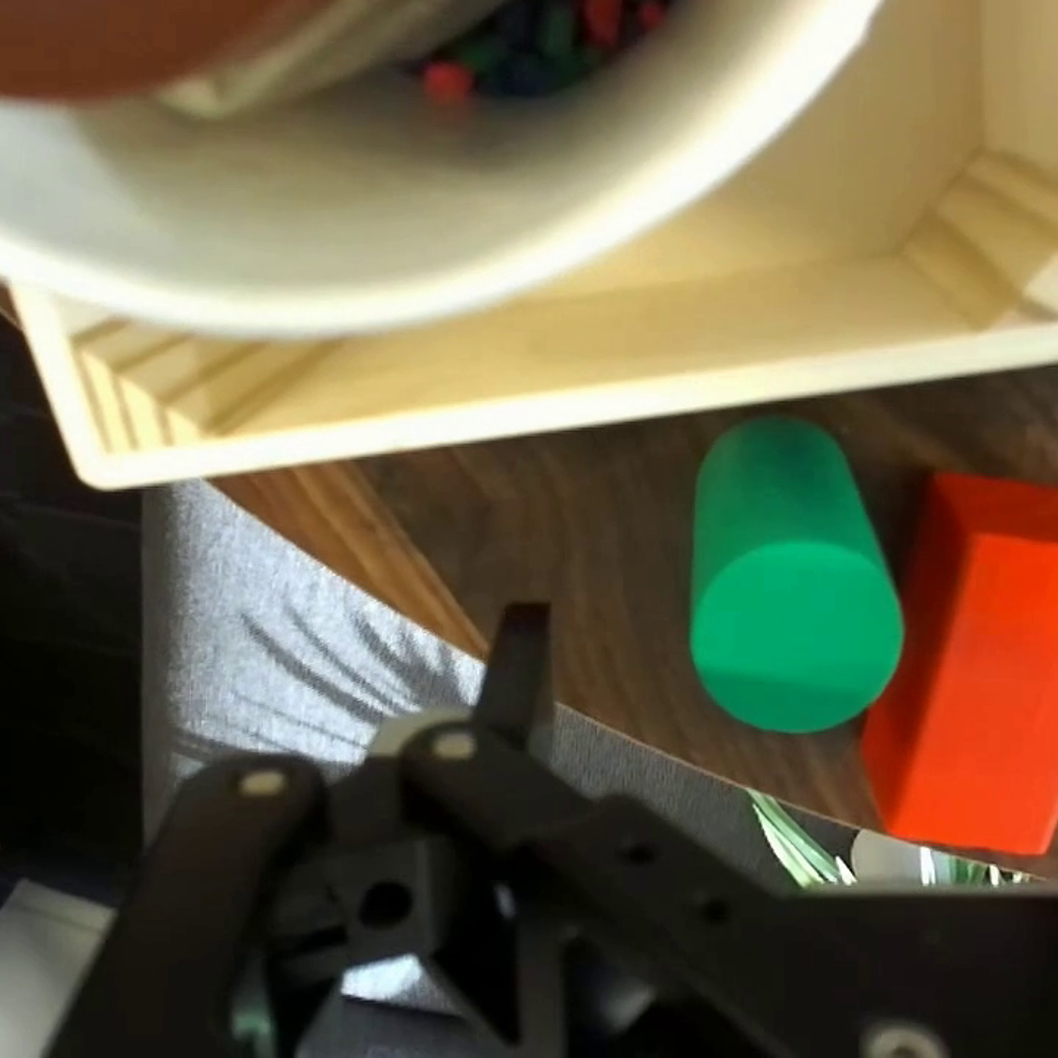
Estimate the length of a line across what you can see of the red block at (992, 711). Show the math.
Real size ≈ 6.5 cm
Edge pixels: (963, 849), (1041, 484)
Size in pixels = √((1041 − 963)² + (849 − 484)²) = 373 px
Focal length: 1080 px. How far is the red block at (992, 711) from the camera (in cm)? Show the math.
Depth = focal length × real size ÷ size in pixels = 1080 × 6.5 ÷ 373 = 18.8 cm
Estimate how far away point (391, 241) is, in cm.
8.0
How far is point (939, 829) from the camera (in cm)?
18.7
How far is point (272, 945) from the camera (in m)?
0.089
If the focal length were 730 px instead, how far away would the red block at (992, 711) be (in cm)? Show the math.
Depth = focal length × real size ÷ size in pixels = 730 × 6.5 ÷ 373 = 12.7 cm
